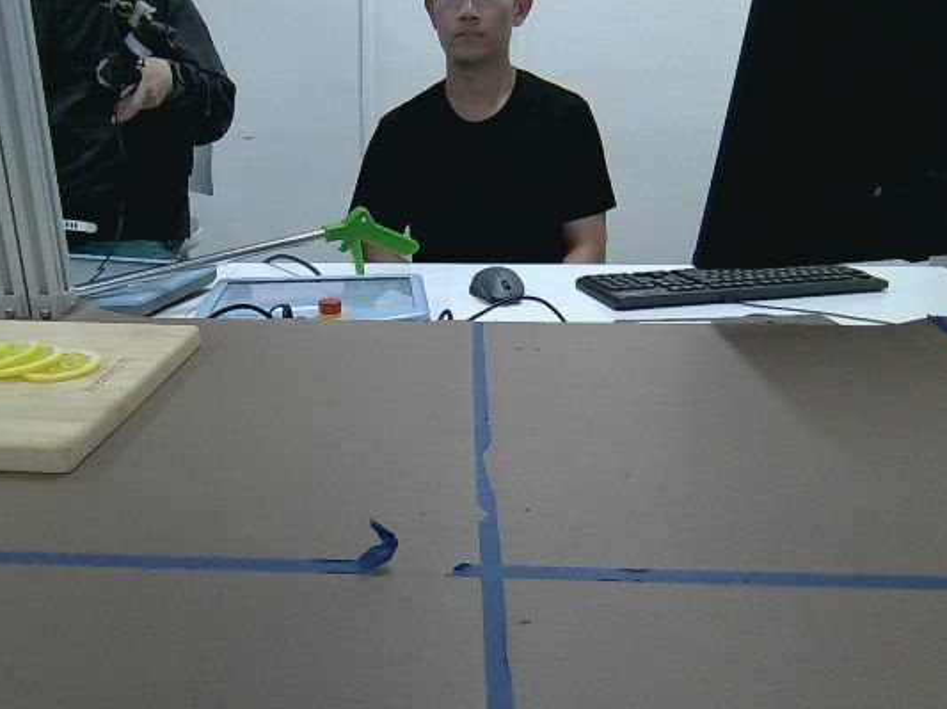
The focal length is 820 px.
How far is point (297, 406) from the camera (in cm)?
56.3
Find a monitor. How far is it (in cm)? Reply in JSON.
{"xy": [843, 151], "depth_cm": 75.6}
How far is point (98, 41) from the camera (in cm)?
160.6
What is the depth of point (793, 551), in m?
0.394
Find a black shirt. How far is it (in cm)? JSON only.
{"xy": [491, 189], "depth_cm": 164.8}
